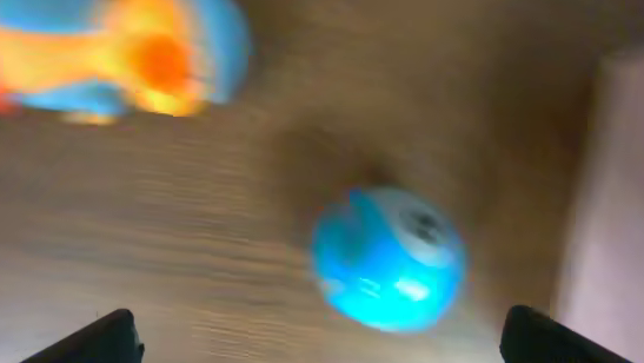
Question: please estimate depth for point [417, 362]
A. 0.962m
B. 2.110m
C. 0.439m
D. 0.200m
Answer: D. 0.200m

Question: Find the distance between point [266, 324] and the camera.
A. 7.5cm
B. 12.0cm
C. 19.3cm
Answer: C. 19.3cm

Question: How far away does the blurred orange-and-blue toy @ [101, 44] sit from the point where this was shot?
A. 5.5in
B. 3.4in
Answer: A. 5.5in

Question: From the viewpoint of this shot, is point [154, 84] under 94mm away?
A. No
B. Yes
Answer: A. No

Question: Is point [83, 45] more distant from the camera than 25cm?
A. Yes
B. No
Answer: B. No

